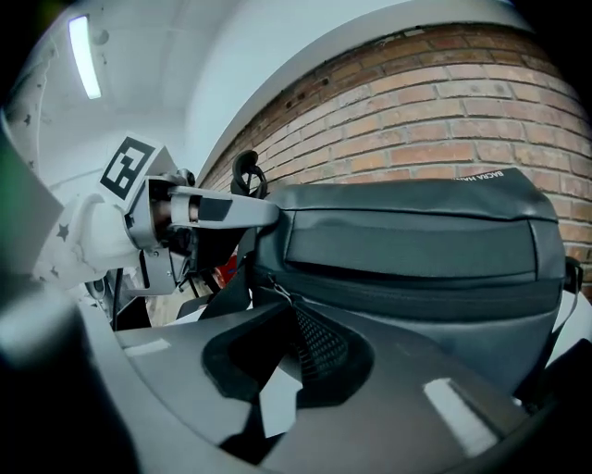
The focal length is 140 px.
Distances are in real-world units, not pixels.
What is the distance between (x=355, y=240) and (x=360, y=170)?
1.246ft

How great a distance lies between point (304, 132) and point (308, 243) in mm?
540

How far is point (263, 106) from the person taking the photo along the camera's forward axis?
530 mm

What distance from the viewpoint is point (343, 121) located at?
36.7 cm

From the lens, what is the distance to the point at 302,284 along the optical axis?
122mm

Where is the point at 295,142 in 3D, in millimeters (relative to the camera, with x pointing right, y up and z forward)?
(-2, 379, 518)

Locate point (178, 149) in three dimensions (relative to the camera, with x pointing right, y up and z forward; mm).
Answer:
(-1977, 1420, 1724)

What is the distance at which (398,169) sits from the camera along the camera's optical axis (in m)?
0.309

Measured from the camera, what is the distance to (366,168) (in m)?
0.369

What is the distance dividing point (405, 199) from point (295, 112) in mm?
624

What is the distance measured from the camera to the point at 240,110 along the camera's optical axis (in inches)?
20.08

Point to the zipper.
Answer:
(407, 294)

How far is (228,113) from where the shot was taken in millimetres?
579

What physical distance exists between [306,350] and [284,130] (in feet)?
2.335

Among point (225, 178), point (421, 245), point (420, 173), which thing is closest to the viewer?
point (421, 245)

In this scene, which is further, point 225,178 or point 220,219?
point 225,178

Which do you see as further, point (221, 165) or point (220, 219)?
point (221, 165)

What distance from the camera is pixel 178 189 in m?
0.093
